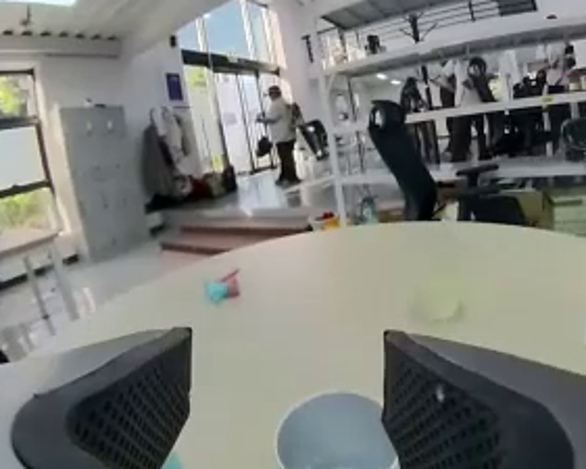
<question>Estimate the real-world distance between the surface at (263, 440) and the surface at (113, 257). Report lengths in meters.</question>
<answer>They're about 3.85 m apart.</answer>
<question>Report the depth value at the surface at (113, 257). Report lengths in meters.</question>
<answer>Approximately 3.48 m.</answer>
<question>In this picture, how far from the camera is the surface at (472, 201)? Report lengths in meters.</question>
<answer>The depth is 1.30 m.</answer>
